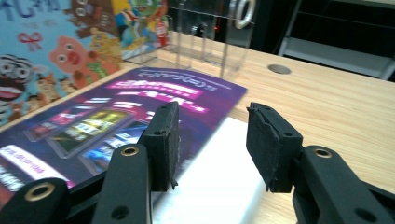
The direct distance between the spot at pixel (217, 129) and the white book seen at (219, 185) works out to 6 centimeters.
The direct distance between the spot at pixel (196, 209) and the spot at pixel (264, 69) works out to 36 centimeters.
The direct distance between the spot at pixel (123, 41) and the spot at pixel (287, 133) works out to 38 centimeters.
